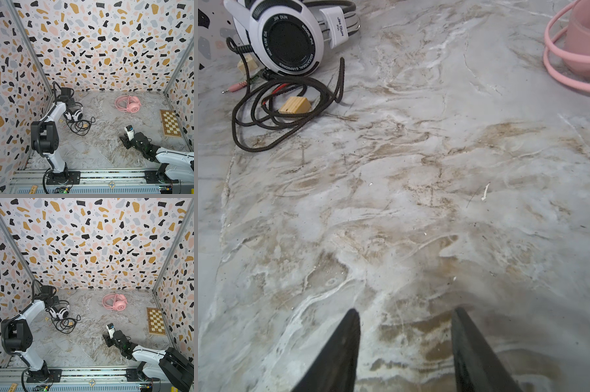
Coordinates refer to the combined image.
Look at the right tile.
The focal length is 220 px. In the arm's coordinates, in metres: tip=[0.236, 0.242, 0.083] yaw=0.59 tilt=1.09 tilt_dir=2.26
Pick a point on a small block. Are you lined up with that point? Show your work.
Small block: at (295, 104)
Spot straight below the gripper: (422, 334)
Offset right in the picture ~ -0.158 m
Offset up in the picture ~ 0.254 m
Picture right, in the arm's axes = (cos(yaw), sin(yaw)) = (cos(0.59), sin(0.59)) = (0.831, 0.556)
Picture up, in the arm's axes = (-sin(yaw), cos(yaw)) = (-0.556, 0.831)
Move = offset right * picture right + offset up * picture up = -0.158 * (0.831, 0.556) + 0.254 * (-0.556, 0.831) = (-0.273, 0.123) m
New position = tip + move = (0.236, 0.242) + (-0.273, 0.123) = (-0.037, 0.365) m
Distance to move = sqrt((-0.273)**2 + 0.123**2) = 0.299 m
Lined up (within 0.02 m)? 0.299 >= 0.02, so no
